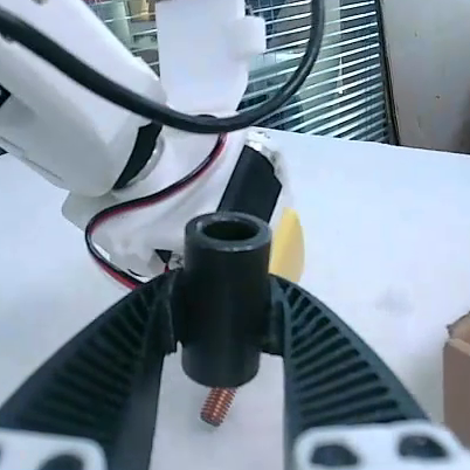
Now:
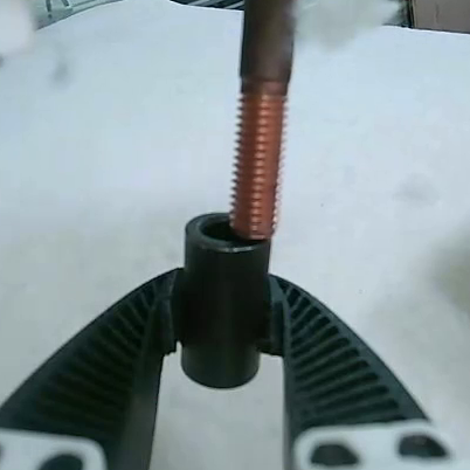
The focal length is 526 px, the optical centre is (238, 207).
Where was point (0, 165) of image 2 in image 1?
[13, 270]
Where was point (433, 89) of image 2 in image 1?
[409, 203]
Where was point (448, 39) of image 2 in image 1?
[423, 155]
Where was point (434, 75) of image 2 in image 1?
[410, 190]
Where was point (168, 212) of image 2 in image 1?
hidden
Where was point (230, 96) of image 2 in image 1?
hidden
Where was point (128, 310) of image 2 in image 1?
on the gripper
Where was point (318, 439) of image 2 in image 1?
on the gripper
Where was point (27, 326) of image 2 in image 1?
hidden
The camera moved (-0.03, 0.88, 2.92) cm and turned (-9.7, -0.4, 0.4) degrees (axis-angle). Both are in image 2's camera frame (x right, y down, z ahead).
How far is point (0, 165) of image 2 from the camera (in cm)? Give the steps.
Same point in image 1: (13, 270)
Lens distortion: small
Corrected for the turn = (13, 270) rotated by (9.7, 0.4, -0.4) degrees = (19, 182)
Disparity in x = 19 - 0 = 19 px
Pixels from centre = 19 - 238 = -219 px
Depth = (focal length * move right - pixels from centre * move ahead) / disparity = (526 * (-0.03) - (-219) * 2.92) / 19 = (-15.78 - (-639.48)) / 19 = 623.7 / 19 = 32.8 cm
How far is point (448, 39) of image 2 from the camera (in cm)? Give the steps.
Same point in image 1: (423, 155)
Lens distortion: small
Corrected for the turn = (423, 155) rotated by (9.7, 0.4, -0.4) degrees = (432, 61)
Disparity in y = 61 - 39 = 22 px
Pixels from centre = 61 - 207 = -146 px
Depth = (focal length * move down - pixels from centre * move ahead) / disparity = (526 * 0.88 - (-146) * 2.92) / 22 = (462.88 - (-426.32)) / 22 = 889.2 / 22 = 40.4 cm
